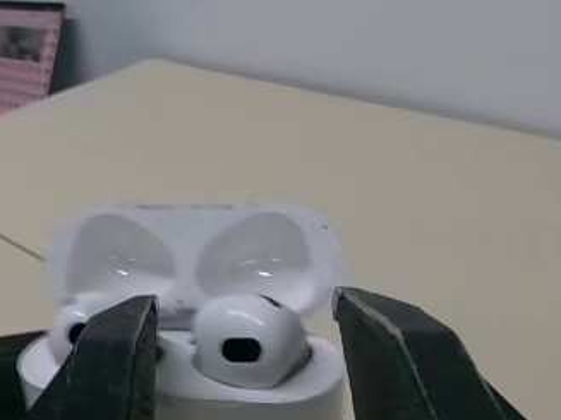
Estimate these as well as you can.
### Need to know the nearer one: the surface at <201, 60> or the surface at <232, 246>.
The surface at <232, 246>.

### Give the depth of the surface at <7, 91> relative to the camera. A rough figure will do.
93 centimetres.

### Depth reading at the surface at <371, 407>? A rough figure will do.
8 centimetres.

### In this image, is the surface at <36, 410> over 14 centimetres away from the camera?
No.

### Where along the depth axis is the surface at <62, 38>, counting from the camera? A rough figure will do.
92 centimetres.

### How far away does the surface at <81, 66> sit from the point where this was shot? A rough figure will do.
93 centimetres.

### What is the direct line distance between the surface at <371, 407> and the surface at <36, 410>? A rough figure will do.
4 centimetres.

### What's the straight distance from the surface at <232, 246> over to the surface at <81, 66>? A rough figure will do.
88 centimetres.

